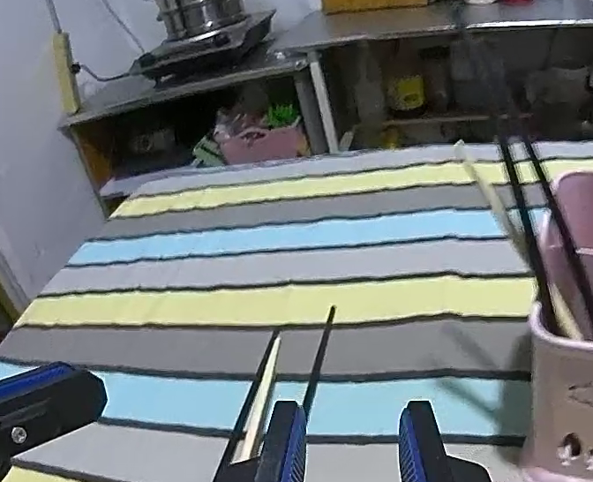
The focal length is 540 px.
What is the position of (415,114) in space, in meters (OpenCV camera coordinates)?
(0.343, -0.377, 1.547)

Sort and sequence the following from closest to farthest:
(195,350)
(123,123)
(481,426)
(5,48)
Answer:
(481,426), (195,350), (5,48), (123,123)

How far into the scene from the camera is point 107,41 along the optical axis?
1.612 m

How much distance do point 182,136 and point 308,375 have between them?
4.278ft

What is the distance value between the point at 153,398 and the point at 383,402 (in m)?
0.171

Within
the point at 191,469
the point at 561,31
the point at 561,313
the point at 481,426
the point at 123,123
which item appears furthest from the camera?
the point at 123,123

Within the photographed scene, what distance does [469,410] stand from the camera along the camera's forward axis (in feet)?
0.991

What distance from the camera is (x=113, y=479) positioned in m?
0.324

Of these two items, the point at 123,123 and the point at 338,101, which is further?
the point at 123,123

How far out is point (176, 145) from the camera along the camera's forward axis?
1540 mm

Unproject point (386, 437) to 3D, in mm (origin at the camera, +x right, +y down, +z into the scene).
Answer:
(52, 115, 302)

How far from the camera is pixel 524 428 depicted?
0.918 ft

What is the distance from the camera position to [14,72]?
1259 mm

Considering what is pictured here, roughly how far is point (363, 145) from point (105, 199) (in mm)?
797

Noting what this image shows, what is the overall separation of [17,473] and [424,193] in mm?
447

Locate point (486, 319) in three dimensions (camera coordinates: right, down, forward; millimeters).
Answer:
(133, 54, 363)

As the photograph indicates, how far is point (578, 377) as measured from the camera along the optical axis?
0.196 metres

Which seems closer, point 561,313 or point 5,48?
point 561,313

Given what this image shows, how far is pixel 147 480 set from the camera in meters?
0.318

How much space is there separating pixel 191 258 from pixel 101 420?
0.205 metres

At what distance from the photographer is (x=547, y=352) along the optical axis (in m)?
0.200

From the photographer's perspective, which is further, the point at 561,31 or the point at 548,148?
the point at 561,31

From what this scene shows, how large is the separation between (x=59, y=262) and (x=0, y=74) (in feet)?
1.845
